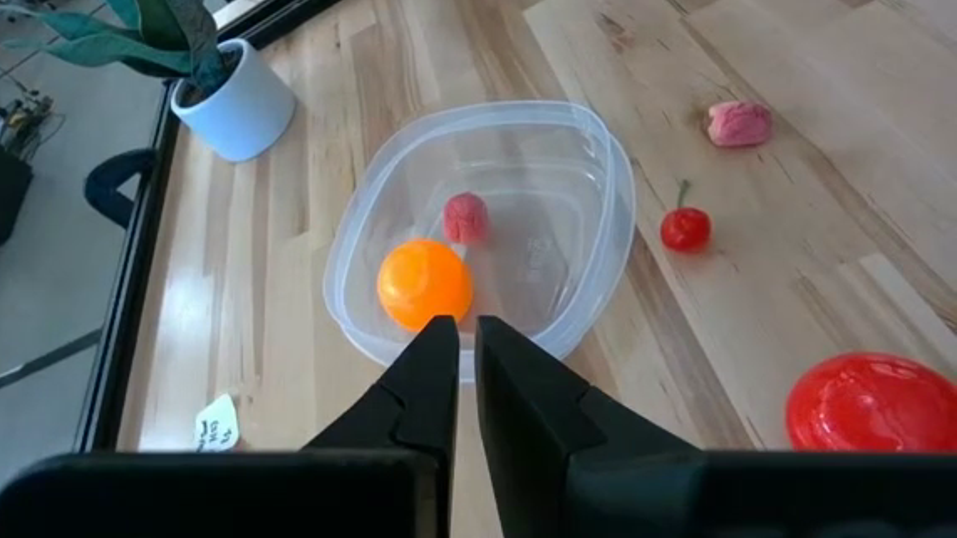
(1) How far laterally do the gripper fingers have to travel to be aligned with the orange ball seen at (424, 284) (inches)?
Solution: left: 0.4 in
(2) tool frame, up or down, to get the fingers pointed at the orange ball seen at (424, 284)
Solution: down
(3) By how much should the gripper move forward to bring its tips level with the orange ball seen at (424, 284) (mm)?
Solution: 174 mm
